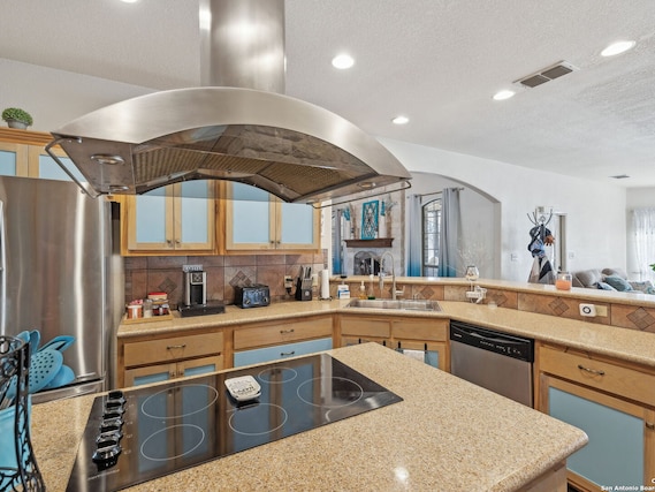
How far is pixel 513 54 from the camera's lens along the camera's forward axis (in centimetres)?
216

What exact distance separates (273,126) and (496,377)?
223 centimetres

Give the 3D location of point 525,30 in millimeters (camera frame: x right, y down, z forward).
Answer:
(1114, -1211, 1916)

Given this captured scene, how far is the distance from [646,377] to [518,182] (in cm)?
413

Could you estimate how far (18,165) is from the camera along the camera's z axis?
1.93 m

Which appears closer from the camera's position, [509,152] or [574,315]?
[574,315]

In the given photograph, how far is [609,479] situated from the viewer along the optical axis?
174 cm

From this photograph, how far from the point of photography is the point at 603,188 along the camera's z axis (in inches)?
265

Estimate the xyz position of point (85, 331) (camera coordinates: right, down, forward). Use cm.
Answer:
(-132, 47, 189)

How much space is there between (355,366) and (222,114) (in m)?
1.17

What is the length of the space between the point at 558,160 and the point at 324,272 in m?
3.97

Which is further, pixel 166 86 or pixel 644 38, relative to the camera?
pixel 166 86

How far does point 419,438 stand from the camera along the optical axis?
937mm

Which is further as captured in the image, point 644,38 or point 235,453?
point 644,38

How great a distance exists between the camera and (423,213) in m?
6.70

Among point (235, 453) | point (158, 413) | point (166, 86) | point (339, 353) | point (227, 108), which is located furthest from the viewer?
point (166, 86)

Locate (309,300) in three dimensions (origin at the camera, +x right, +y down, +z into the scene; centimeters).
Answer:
(-17, 50, 317)

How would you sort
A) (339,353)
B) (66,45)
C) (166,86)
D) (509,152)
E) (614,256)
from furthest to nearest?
(614,256), (509,152), (166,86), (66,45), (339,353)

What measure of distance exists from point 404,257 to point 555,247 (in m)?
2.64

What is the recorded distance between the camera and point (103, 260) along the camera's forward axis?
1952mm

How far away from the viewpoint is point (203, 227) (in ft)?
8.68

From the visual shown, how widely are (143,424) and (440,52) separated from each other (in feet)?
7.95

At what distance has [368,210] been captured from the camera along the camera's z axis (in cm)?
696
